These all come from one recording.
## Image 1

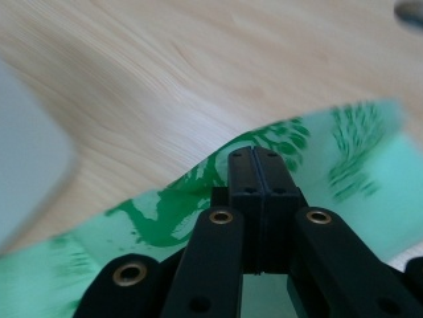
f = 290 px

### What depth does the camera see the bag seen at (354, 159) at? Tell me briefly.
Approximately 19.2 centimetres.

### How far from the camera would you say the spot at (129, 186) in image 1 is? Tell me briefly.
The spot at (129, 186) in image 1 sits about 19.7 centimetres away.

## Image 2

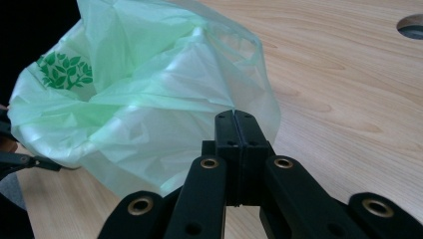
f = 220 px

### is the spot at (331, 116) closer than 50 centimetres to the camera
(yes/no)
yes

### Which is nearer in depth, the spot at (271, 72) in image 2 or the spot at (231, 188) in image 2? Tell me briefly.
The spot at (231, 188) in image 2, I think.

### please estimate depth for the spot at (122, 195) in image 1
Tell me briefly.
19.5 centimetres or so.

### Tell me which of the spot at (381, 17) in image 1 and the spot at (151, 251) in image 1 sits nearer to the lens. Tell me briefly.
the spot at (151, 251) in image 1

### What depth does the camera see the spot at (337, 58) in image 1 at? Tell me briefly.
23.7 centimetres.

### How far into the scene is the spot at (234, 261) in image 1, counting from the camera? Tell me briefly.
Maybe 5.8 centimetres.

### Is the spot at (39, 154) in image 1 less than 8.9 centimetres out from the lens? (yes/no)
no

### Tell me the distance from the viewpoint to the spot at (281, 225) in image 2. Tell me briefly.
6.5 centimetres, roughly.

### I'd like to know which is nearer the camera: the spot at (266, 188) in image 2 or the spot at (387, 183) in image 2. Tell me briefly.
The spot at (266, 188) in image 2, it seems.

